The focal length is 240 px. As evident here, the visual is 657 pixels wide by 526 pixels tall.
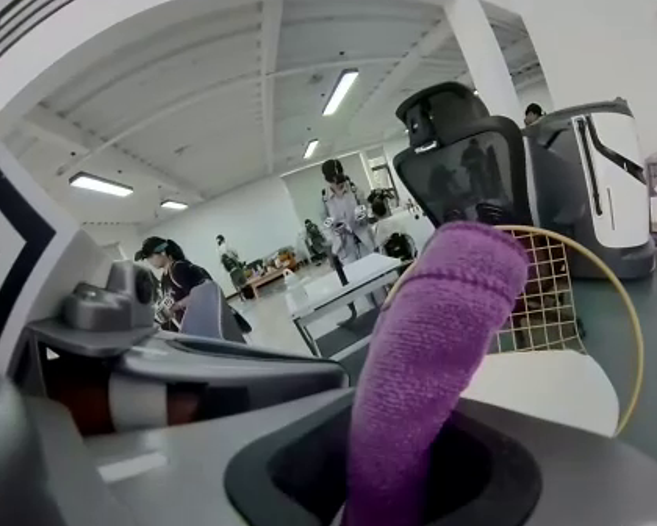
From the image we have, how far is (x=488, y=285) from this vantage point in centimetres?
6.2

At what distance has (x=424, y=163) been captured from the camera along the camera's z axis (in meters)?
0.711

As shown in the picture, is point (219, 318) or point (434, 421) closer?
point (434, 421)

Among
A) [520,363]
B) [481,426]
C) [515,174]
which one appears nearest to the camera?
[481,426]

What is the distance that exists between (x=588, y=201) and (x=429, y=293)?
1.551m

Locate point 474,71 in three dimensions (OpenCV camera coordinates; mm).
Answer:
(1099, -1633, 1415)

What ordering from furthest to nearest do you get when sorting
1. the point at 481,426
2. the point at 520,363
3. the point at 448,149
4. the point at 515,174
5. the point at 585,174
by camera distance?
the point at 585,174
the point at 448,149
the point at 515,174
the point at 520,363
the point at 481,426

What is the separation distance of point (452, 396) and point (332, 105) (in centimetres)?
378.2

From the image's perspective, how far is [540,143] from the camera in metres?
0.927

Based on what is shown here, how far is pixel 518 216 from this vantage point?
56.4 cm

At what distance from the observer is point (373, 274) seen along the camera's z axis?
128.5 centimetres

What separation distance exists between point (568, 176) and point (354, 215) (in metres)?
1.509

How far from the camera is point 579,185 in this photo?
79.7 centimetres

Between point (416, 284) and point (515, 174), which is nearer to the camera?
point (416, 284)

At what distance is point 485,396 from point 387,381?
0.488 m

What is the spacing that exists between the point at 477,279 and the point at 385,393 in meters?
0.046

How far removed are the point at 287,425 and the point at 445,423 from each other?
5.3 cm

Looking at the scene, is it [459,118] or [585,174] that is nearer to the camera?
[459,118]

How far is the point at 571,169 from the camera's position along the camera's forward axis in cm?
80.9

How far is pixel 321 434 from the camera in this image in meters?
0.067

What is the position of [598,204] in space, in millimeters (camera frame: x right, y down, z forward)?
(1385, -351, 729)

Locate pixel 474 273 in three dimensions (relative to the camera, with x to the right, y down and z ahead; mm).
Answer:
(45, 3, 64)

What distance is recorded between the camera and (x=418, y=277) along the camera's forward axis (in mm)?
73
